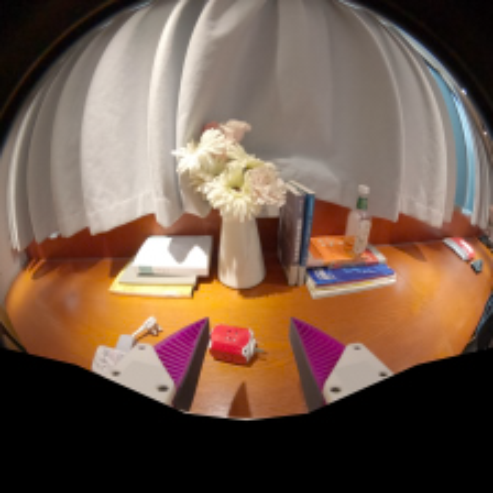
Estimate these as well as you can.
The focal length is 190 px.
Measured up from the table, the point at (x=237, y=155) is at 12.5 inches.
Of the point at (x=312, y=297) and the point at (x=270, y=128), the point at (x=270, y=128) is higher.
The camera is 13.0 inches above the table.
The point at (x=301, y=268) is 2.0 inches above the table.
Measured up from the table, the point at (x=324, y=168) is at 10.9 inches.
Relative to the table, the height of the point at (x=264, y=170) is 11.3 inches.
